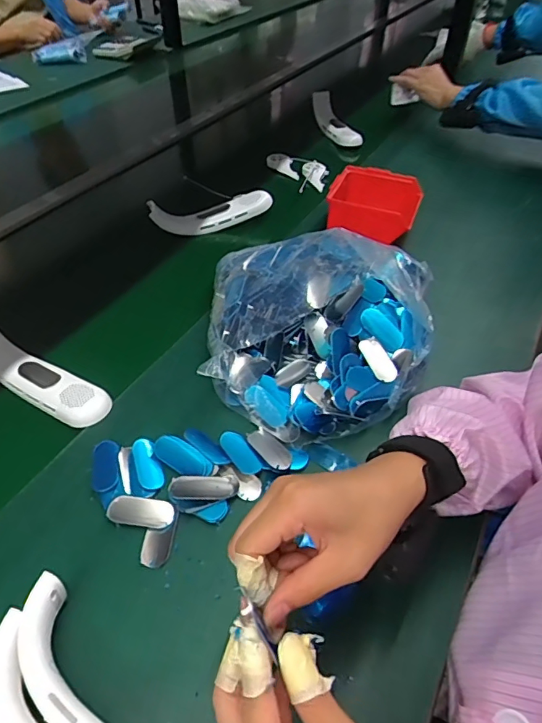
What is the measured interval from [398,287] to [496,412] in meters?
0.226

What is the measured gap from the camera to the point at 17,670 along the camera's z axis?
0.318 meters

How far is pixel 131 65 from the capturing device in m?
1.377

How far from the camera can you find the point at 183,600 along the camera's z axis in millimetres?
390

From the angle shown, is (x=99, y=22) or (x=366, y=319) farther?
(x=99, y=22)

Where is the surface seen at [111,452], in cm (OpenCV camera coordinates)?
(-15.9, 9.0, 47.9)

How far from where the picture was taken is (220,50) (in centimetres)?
164.5

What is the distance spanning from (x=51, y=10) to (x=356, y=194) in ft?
4.801

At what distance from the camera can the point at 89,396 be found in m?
0.520

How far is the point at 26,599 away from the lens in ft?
1.153

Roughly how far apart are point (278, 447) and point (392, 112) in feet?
2.875

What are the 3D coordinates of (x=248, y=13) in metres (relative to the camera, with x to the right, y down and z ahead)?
(-0.084, -1.295, 1.797)

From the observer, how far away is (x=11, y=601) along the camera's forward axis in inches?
13.90

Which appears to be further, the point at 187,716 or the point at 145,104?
the point at 145,104

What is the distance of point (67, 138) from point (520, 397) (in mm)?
1744

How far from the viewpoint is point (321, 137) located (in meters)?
1.077

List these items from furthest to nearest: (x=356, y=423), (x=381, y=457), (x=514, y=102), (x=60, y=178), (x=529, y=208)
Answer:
1. (x=60, y=178)
2. (x=514, y=102)
3. (x=529, y=208)
4. (x=356, y=423)
5. (x=381, y=457)

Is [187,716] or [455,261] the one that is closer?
[187,716]

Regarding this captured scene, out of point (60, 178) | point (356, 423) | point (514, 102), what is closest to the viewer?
point (356, 423)

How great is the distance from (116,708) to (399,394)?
0.357 metres

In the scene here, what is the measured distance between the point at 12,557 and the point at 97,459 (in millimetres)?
109

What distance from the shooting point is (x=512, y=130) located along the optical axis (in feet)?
2.951

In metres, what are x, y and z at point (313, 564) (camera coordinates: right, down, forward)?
(0.025, 0.116, 0.276)
